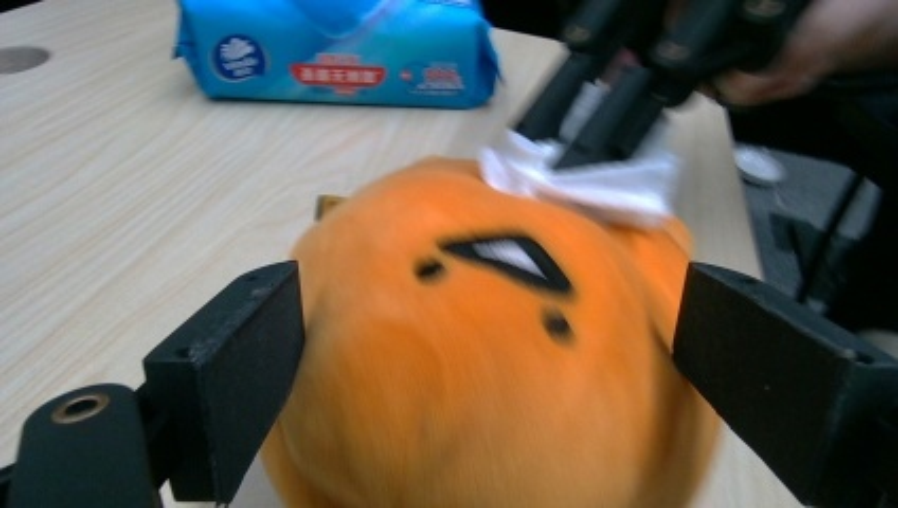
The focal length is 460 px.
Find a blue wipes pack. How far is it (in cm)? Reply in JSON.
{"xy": [339, 53], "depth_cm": 29.3}
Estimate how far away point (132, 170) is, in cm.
25.6
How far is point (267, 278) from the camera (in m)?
0.085
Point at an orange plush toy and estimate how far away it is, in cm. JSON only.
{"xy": [498, 350], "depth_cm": 8.6}
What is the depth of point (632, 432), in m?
0.086
